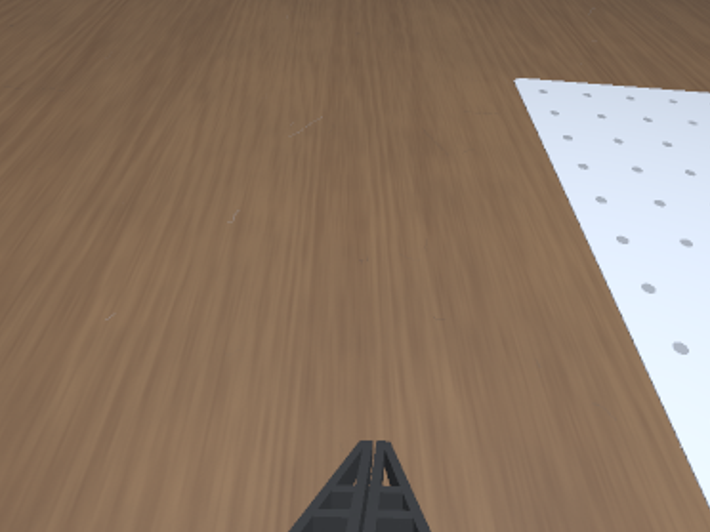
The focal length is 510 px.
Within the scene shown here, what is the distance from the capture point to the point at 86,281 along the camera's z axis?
241mm

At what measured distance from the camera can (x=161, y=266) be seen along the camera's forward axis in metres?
0.249

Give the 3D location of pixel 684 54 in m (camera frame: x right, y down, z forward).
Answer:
(0.344, -0.220, 0.498)

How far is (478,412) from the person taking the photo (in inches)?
7.53

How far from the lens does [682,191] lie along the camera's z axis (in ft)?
1.011

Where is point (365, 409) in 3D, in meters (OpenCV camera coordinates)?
(0.005, 0.055, 0.193)

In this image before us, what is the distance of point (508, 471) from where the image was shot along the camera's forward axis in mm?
174

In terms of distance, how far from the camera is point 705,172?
327 millimetres

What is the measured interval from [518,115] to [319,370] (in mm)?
272

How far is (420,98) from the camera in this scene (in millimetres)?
392

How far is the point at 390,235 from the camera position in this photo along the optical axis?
0.269 metres

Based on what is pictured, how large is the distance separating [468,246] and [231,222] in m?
0.125

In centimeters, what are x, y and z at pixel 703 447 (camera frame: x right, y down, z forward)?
(13.5, 7.0, 17.9)

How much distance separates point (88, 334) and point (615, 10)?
0.663 meters

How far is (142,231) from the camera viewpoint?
0.267 meters
